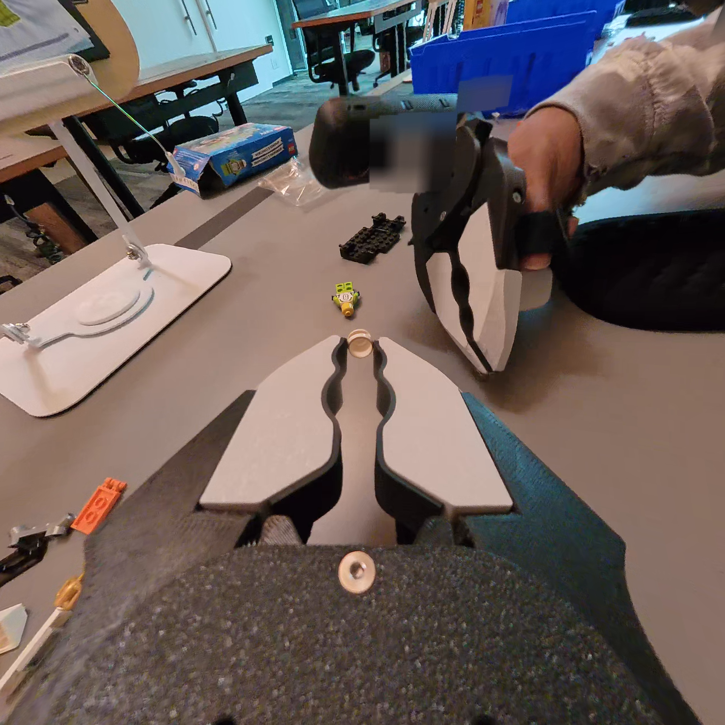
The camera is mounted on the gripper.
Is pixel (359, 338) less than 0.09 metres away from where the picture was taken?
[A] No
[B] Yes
[A] No
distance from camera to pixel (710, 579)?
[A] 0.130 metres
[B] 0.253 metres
[A] 0.130 metres
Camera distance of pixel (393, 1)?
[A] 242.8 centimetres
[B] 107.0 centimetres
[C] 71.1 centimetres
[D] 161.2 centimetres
[A] 242.8 centimetres
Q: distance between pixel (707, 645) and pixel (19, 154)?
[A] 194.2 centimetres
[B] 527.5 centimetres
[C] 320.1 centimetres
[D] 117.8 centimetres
[A] 194.2 centimetres
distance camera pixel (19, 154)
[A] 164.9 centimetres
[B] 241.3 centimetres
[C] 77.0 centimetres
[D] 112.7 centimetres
[D] 112.7 centimetres
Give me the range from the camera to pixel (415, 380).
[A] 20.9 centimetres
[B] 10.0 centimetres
[B] 10.0 centimetres
